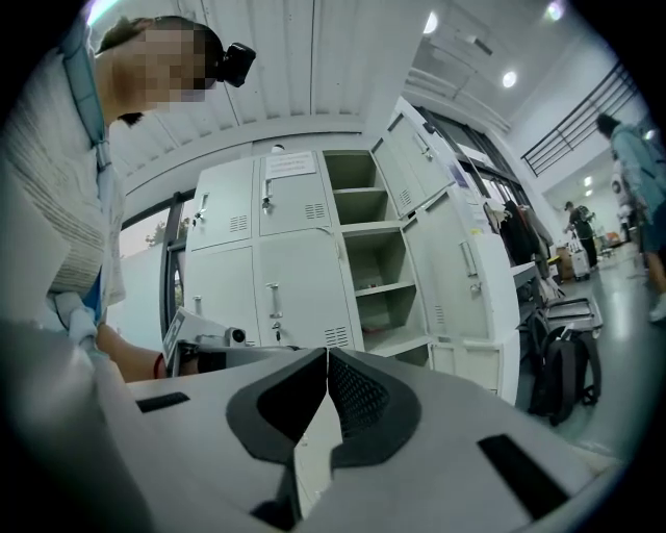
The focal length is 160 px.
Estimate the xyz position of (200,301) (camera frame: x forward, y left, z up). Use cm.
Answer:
(45.0, 44.5, -10.7)

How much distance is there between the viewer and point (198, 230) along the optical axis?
1.649 feet

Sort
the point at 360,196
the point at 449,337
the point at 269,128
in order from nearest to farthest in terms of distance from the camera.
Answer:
the point at 449,337 < the point at 360,196 < the point at 269,128

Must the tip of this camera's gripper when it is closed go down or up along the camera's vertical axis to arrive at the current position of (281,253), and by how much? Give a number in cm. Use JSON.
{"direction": "up", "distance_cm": 10.8}

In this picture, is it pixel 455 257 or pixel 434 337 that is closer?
pixel 455 257

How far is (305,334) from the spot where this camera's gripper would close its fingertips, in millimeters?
385

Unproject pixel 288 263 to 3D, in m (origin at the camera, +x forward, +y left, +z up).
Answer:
(0.498, 0.132, 0.020)

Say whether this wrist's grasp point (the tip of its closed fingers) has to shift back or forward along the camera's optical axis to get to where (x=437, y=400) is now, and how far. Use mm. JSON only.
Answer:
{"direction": "back", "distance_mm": 66}

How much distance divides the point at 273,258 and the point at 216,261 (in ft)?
0.686

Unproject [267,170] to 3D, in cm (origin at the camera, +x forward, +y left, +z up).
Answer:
(57.4, 25.9, 42.0)

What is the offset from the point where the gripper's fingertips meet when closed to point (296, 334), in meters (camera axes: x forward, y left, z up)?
(0.349, 0.095, -0.143)

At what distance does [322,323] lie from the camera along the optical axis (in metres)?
0.468

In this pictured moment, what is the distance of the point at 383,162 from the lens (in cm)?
62.1

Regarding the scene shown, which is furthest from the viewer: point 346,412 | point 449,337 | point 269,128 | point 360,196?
point 269,128

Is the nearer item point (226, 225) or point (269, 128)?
point (226, 225)

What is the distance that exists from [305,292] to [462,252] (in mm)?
470

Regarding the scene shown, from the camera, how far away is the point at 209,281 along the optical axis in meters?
0.467

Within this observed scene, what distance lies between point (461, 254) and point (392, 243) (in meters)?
0.337

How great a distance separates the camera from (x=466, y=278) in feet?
1.158

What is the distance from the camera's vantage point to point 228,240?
0.502 meters

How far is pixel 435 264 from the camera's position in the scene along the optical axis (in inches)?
18.09

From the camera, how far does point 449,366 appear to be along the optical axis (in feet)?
1.422

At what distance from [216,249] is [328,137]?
4.587 ft

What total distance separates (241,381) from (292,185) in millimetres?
642

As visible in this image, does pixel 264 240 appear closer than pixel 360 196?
Yes

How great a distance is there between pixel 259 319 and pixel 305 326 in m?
0.145

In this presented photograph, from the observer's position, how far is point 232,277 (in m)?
0.477
